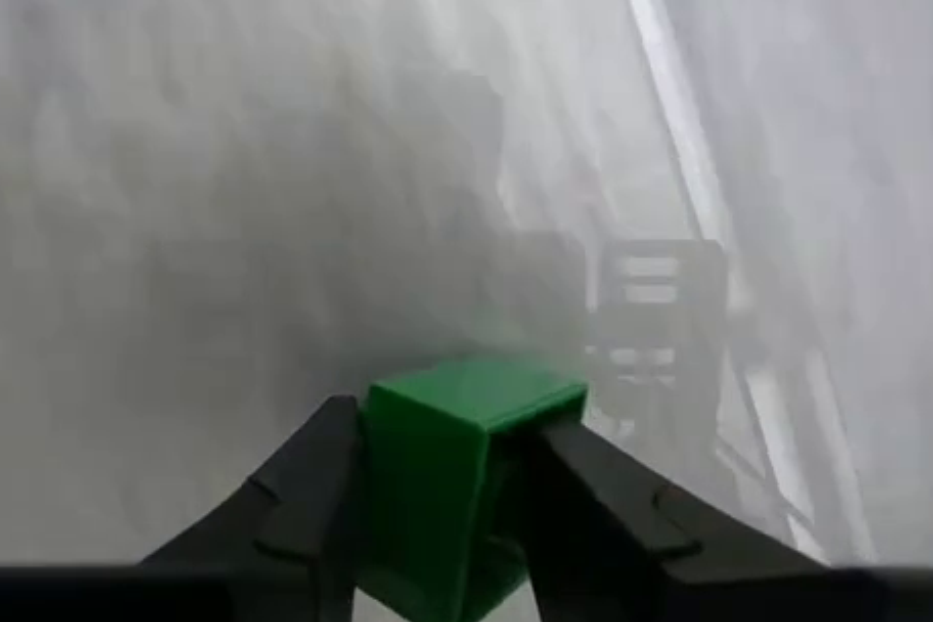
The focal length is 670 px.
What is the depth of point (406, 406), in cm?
9.3
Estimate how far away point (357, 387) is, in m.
0.118
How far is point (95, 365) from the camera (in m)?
0.119
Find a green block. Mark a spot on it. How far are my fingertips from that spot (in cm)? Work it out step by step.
Where the fingertips would meet: at (437, 425), depth ~ 10.9 cm
Green block: at (442, 569), depth ~ 9.4 cm
Forward = object depth - fingertip depth = 9.4 - 10.9 = -1.5 cm
Right of the fingertips ~ -0.1 cm
Down from the fingertips ~ 1.8 cm
Total distance = sqrt(forward**2 + right**2 + down**2) = sqrt((-1.5)**2 + (-0.1)**2 + 1.8**2) = 2.3 cm
